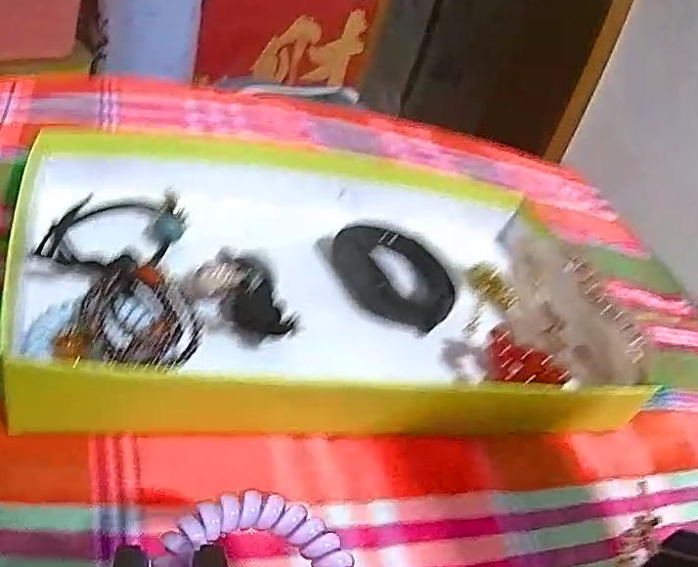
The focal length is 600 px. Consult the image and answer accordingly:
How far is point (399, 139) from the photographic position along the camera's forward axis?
1.491 feet

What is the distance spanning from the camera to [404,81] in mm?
1946

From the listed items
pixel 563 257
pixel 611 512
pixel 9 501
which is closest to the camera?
pixel 9 501

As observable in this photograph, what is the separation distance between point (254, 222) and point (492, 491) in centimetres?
16.4

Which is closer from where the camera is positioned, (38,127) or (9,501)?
(9,501)

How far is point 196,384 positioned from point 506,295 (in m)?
0.197

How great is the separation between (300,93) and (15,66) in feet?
1.605

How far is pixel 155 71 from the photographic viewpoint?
38.52 inches

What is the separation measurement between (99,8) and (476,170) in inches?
29.43

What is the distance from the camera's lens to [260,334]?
22.2 centimetres

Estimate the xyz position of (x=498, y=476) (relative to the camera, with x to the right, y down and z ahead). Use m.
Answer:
(0.061, 0.071, 0.222)

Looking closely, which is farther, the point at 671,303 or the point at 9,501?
the point at 671,303

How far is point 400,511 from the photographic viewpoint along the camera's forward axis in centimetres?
19.2

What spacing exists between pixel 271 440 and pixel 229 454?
16 millimetres

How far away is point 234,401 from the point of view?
6.94 inches

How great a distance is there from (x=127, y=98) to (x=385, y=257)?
0.205 m

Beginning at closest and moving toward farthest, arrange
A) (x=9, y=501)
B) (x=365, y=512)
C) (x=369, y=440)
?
(x=9, y=501) → (x=365, y=512) → (x=369, y=440)

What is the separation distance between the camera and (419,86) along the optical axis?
1988mm

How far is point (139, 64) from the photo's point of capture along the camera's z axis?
3.127 feet

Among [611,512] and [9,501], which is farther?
[611,512]

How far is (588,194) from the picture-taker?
53.7 centimetres

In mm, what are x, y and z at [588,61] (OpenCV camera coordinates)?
(531, -481, 1153)

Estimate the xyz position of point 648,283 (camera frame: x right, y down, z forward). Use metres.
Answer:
(0.244, -0.011, 0.443)
